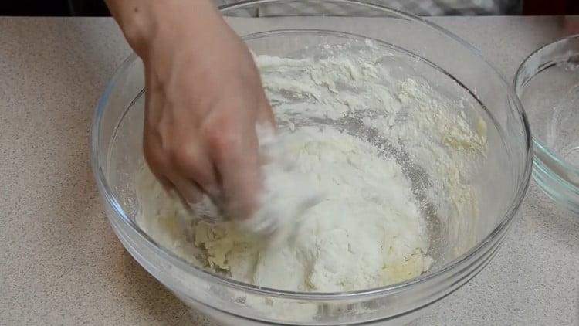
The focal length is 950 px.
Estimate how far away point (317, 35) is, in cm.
83.1
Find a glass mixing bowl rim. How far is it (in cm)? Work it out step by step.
Position in the image: (294, 293)
Opposite edges: (103, 195), (526, 185)
Size in the image = sqrt((526 - 103)^2 + (195 - 185)^2) = 423 px
True size: about 27.0 cm
Depth = focal length * true size / size in the image = 950 * 27.0 / 423 = 60.6 cm
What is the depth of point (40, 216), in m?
0.740
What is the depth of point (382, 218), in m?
0.752
